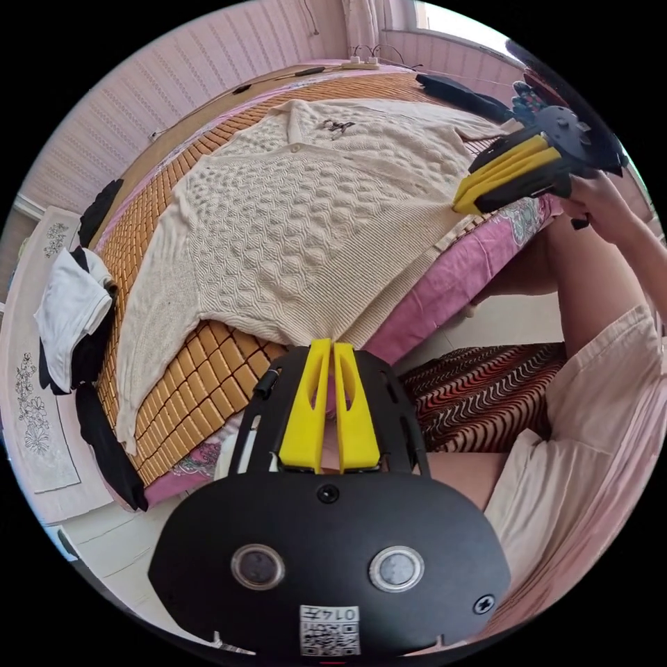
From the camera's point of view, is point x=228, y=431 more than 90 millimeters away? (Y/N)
Y
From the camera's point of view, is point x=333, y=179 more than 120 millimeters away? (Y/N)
Y
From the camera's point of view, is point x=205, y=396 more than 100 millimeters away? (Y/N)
Y
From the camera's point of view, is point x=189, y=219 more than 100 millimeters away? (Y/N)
Y
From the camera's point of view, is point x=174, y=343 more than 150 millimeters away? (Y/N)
Y
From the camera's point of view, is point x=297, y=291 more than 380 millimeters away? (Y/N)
N
